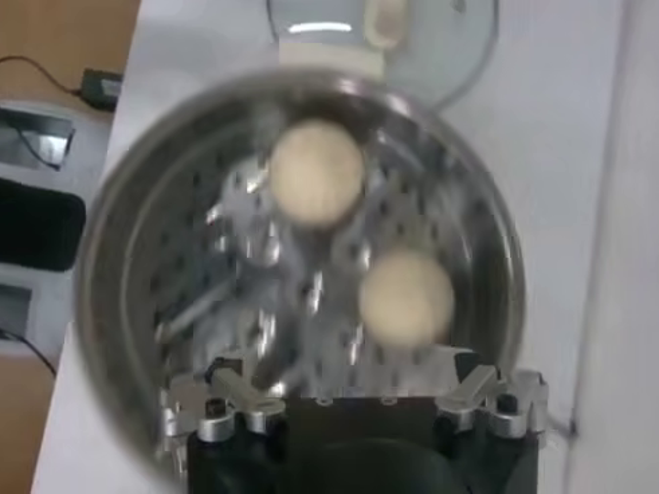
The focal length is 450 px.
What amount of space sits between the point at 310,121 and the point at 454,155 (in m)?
0.110

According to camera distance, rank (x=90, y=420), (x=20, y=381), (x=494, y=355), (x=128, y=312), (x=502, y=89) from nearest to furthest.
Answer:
1. (x=494, y=355)
2. (x=128, y=312)
3. (x=90, y=420)
4. (x=502, y=89)
5. (x=20, y=381)

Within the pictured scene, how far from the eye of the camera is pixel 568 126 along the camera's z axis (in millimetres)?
516

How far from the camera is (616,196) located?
50.4cm

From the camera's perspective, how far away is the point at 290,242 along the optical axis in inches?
14.06

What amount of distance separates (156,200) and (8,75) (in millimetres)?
1298

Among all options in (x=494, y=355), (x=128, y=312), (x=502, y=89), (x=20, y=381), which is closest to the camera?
(x=494, y=355)

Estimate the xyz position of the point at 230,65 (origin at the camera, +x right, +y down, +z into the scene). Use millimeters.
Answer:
(-112, -205, 502)

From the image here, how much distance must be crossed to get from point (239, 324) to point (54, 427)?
0.283 m

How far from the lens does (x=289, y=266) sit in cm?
35.6

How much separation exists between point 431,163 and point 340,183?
6.9 cm

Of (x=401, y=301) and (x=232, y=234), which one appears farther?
(x=232, y=234)

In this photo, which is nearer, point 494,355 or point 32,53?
point 494,355

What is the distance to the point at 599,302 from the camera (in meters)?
0.499

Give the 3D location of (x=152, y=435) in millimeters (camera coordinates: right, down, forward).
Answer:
(-117, 124, 290)

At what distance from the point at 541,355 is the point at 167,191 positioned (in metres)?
0.426

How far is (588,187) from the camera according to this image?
1.681ft

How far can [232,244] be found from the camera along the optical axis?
0.353m

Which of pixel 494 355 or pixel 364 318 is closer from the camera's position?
pixel 494 355

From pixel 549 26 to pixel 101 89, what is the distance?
114.6cm

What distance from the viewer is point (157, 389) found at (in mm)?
333

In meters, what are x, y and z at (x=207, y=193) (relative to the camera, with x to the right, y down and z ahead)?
(-0.097, -0.042, 0.354)

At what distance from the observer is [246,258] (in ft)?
1.158
